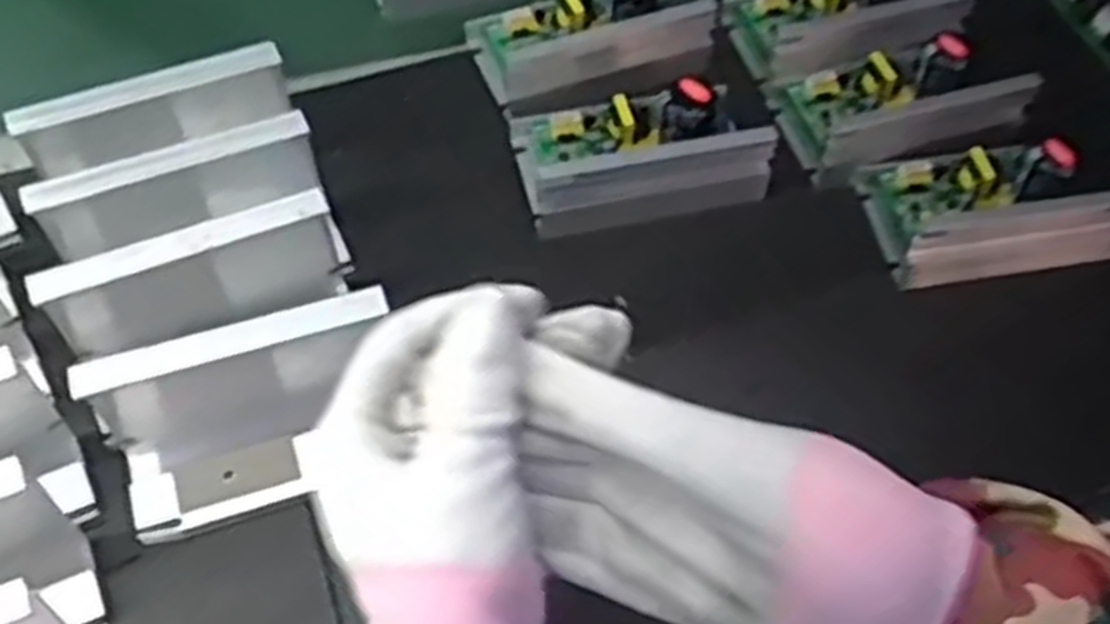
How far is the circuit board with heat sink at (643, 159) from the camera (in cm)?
60.7
